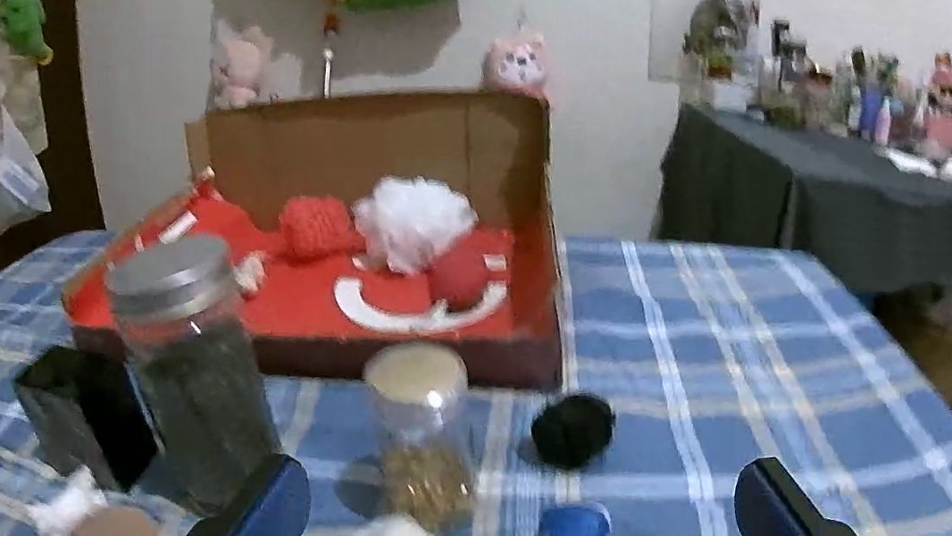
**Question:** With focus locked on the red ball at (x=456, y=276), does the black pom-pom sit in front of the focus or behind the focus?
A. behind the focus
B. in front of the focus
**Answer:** B

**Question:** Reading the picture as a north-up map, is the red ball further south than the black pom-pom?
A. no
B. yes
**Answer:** A

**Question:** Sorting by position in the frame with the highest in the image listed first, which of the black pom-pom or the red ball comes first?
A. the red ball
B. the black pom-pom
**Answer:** A

